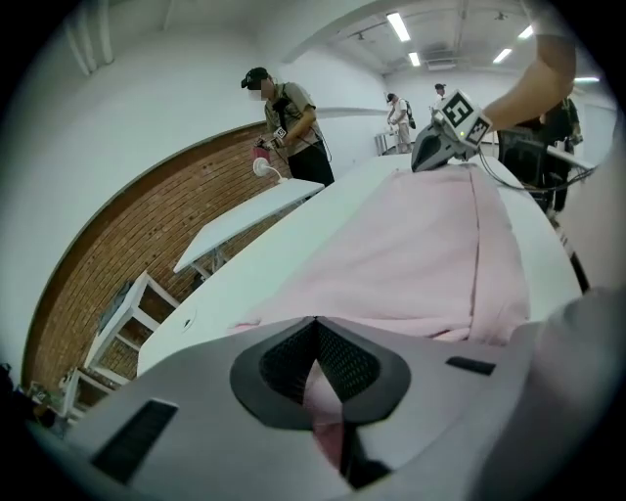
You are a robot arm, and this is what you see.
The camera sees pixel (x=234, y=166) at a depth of 54 inches.
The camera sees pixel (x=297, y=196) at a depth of 25 inches.
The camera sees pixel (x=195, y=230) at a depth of 48 inches.
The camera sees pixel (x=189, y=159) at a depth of 40 inches.
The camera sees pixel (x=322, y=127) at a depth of 80 inches.
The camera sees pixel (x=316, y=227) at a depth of 12 inches.
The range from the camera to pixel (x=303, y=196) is 24 inches.
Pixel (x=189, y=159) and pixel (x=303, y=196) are 53 inches apart.
